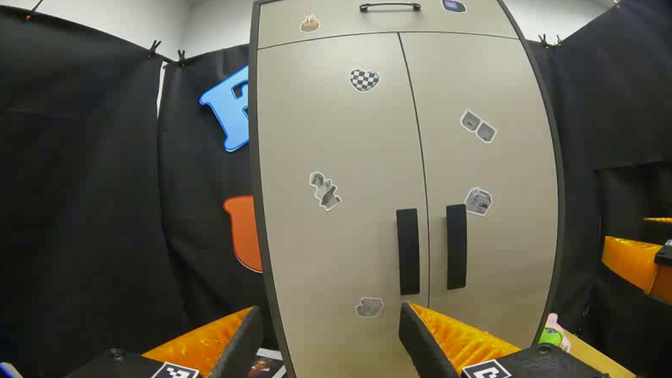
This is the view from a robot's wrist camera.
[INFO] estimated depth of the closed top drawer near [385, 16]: 380 millimeters.
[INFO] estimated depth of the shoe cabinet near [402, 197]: 377 millimeters.
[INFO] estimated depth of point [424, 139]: 374 millimeters.
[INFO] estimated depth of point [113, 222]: 613 millimeters.
